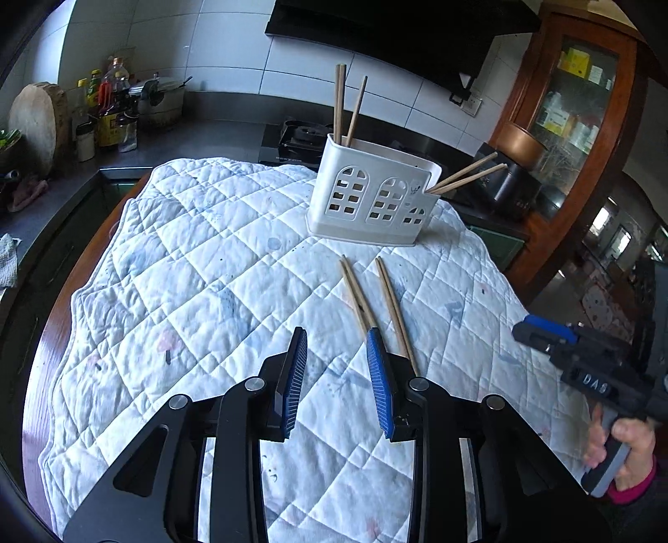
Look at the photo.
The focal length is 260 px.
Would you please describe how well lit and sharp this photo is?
Brightly lit centre, mostly sharp, darker edges
Compute the norm of the vector from point 181,149 to the quilt near 188,259. Answer in cm.
Estimated: 47.7 cm.
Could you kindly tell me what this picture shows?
In a kitchen, a black gripper with blue pads reaches over a white quilted cloth where chopsticks lie in front of a white plastic holder, while a hand holds another gripper at the right.
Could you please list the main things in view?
Chopsticks, white holder, quilted cloth, grippers, bottles, pot, cabinet
